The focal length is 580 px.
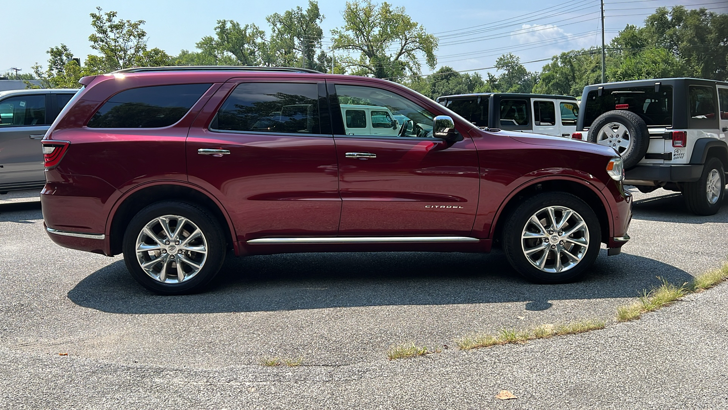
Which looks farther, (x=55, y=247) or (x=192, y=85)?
(x=55, y=247)

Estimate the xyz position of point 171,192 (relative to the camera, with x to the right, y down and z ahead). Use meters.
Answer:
(-1.61, -0.11, 4.81)

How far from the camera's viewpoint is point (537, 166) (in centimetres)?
491

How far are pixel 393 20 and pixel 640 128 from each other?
235 feet

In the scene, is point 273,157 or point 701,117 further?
point 701,117

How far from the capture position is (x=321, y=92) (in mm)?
4902

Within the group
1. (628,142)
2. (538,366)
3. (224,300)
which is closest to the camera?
(538,366)

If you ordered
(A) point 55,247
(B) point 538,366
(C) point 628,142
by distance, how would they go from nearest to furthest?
(B) point 538,366
(A) point 55,247
(C) point 628,142

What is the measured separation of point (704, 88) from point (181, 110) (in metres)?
7.68

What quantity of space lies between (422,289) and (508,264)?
4.49ft

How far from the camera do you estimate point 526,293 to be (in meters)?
4.76

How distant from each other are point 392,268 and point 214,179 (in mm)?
1997

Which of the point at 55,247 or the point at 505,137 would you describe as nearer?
the point at 505,137

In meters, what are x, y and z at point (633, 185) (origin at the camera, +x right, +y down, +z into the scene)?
(4.14, -0.30, 8.87)

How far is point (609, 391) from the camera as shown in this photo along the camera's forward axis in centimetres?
293

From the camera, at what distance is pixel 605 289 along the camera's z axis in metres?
4.85

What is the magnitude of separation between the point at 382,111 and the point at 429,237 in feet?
3.83

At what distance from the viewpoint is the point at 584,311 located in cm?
427

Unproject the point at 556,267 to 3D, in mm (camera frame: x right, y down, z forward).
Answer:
(1667, 541, 4984)

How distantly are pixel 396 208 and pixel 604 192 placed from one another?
6.07 ft

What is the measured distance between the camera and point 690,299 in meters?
4.38

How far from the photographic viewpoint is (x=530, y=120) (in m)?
13.6

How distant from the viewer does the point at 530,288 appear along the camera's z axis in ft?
16.1
